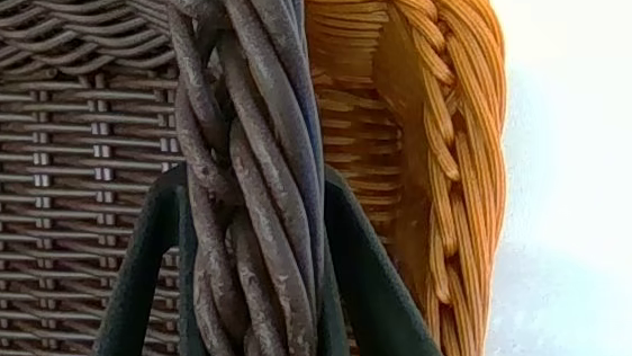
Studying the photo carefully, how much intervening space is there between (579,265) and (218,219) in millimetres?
208

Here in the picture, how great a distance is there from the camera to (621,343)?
0.27 metres

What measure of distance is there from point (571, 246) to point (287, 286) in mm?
204

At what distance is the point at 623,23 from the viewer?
260 mm

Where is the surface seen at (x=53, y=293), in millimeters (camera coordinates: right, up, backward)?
(-85, -37, -222)

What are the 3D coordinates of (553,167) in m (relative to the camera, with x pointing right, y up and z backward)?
(0.080, 0.003, -0.272)

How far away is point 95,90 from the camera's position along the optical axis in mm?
211

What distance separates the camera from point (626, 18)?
25.9cm

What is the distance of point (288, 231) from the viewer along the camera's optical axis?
0.304 feet

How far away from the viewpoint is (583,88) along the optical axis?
26.6 centimetres

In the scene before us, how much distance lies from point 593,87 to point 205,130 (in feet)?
0.66

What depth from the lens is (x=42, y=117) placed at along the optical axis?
0.706 feet

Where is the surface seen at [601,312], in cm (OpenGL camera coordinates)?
(9.7, -4.7, -27.4)

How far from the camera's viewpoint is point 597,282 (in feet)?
0.89

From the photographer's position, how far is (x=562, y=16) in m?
0.27
